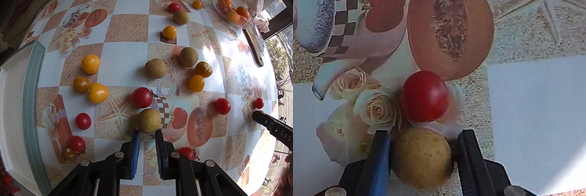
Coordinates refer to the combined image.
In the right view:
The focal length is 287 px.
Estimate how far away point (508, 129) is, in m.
0.13
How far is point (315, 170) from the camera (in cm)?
13.5
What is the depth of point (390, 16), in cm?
13.9
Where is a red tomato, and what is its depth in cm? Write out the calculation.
Location: (425, 95)
Edge pixels: (425, 70), (425, 122)
Apparent size = 122 - 70 = 52 px
True size ≈ 2.2 cm
Depth = focal length × true size / apparent size = 287 × 2.2 / 52 = 12.1 cm
